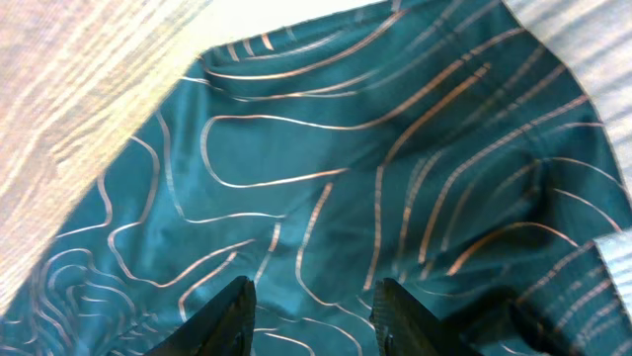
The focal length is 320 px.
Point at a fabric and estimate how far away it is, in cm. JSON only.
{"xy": [371, 146], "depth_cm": 13.3}
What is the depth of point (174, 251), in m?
0.19
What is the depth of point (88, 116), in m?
0.18
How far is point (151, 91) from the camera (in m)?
0.16
